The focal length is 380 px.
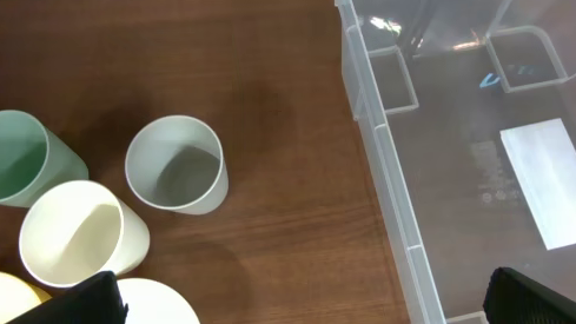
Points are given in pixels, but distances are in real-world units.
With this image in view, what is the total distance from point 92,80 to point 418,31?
0.358 metres

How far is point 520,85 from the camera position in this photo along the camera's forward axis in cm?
40.3

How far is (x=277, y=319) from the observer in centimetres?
34.5

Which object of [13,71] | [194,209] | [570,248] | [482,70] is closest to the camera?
[194,209]

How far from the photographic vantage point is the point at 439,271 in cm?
34.9

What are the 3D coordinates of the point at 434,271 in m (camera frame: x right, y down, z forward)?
(0.136, 0.102, 0.350)

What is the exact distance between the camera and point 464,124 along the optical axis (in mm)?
392

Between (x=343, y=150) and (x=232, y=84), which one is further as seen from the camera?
(x=232, y=84)

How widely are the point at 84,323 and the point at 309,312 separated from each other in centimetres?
28.9

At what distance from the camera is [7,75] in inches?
17.25

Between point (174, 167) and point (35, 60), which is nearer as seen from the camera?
point (174, 167)

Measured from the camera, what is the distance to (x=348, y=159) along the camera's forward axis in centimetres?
38.9

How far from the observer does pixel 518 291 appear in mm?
80

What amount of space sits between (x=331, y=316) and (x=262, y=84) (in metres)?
0.246

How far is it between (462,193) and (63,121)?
16.56 inches

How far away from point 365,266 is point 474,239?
107 mm

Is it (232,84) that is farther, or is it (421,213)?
(232,84)

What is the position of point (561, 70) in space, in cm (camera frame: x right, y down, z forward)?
(30.7, -10.3, 40.8)

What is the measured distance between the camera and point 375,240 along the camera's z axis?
363mm

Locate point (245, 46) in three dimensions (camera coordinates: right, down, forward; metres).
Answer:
(-0.048, -0.132, 0.438)

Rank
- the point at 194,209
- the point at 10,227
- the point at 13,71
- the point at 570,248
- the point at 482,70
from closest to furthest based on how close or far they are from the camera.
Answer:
the point at 194,209 < the point at 570,248 < the point at 10,227 < the point at 482,70 < the point at 13,71

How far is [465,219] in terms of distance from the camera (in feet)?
1.188

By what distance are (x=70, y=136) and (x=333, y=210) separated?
0.286 metres
